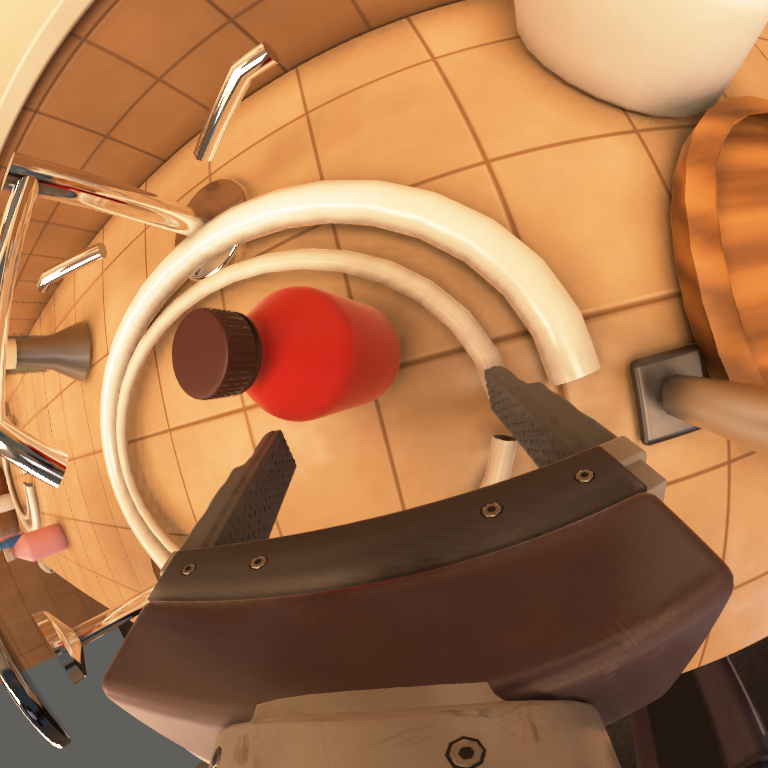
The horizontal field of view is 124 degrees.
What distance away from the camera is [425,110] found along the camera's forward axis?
0.756 feet

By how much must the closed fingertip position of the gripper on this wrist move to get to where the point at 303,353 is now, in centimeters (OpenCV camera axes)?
(-3.3, -3.1, -4.7)

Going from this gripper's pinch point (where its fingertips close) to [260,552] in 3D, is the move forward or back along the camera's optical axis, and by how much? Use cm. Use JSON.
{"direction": "back", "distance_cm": 11.4}

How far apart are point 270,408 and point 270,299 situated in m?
0.049

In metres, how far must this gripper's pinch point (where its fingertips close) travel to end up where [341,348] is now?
0.054

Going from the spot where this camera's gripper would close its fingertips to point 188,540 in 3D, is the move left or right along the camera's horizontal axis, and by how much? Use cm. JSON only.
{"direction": "left", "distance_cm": 6.7}

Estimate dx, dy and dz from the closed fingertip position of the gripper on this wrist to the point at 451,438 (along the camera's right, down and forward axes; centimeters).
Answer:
(4.6, 1.9, 6.1)

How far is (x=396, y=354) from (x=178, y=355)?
0.125 metres

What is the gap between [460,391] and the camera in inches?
9.51

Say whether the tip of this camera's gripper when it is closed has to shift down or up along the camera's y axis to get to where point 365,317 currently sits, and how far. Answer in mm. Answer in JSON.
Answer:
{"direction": "up", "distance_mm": 53}

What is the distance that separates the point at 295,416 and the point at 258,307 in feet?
0.169

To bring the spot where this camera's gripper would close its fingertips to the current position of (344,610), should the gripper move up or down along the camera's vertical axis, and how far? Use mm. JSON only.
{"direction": "down", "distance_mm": 18}

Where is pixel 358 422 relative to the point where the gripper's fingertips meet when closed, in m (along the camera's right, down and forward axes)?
(-0.021, 0.010, 0.085)

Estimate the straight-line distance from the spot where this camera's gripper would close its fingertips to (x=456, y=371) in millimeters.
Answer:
80

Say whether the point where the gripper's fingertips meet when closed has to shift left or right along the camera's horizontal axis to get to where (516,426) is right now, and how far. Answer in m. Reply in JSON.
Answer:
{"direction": "right", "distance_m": 0.055}

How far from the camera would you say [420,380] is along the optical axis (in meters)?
0.251

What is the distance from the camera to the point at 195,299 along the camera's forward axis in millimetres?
288

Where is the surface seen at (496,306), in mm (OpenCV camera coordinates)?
(76, -52, 229)

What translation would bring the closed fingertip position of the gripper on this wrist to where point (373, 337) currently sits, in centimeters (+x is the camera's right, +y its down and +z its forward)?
(-0.6, -4.2, -0.9)

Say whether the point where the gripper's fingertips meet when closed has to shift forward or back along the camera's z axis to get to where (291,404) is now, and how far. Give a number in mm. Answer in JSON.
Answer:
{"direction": "back", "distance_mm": 36}
